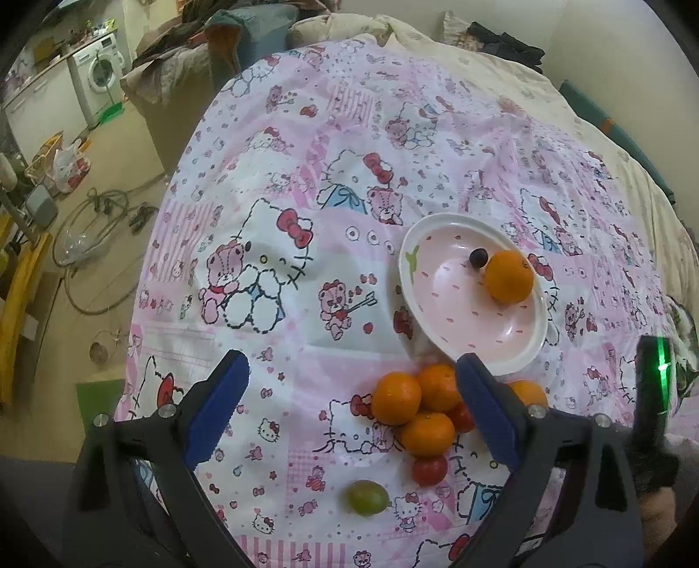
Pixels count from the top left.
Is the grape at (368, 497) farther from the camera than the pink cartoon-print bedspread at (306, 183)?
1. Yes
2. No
2. No

